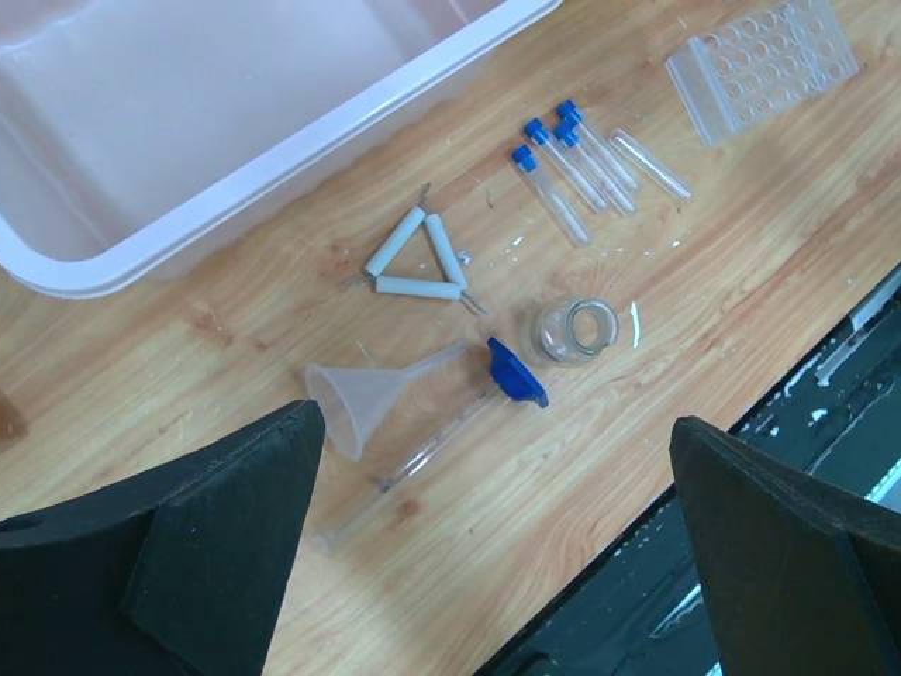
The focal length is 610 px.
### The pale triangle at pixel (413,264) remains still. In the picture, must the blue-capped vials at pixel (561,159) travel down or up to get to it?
down

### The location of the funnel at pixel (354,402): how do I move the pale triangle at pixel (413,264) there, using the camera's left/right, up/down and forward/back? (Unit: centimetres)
left by 3.2, down by 8.9, back by 3.5

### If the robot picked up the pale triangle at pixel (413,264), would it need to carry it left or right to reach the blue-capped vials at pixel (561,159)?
right

